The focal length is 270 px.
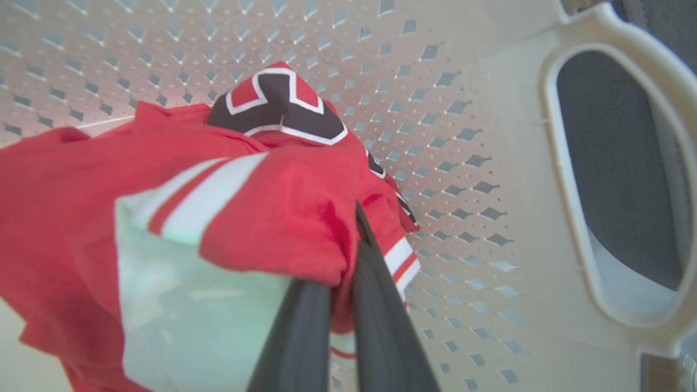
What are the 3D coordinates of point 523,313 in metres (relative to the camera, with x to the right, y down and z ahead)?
(0.078, 0.056, 0.115)

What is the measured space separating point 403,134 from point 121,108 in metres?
0.137

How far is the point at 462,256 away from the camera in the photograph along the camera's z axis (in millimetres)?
137

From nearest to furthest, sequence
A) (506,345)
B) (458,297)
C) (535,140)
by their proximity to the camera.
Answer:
(535,140) → (506,345) → (458,297)

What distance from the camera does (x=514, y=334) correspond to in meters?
0.118

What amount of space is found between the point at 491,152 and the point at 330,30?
0.084 m

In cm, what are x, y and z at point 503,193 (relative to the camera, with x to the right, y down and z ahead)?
(6.5, 0.3, 11.1)

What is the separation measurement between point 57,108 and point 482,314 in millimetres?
216

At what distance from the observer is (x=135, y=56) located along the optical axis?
103 millimetres

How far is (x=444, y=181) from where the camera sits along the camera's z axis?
0.433 feet

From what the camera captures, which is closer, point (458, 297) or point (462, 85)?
point (462, 85)

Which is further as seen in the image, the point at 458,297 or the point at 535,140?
the point at 458,297

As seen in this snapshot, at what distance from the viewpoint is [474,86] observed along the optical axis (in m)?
0.101

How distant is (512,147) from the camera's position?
0.336ft

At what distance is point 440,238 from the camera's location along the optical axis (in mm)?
146

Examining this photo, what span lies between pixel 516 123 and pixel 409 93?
46 mm

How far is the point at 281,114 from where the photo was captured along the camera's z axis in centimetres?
12.2
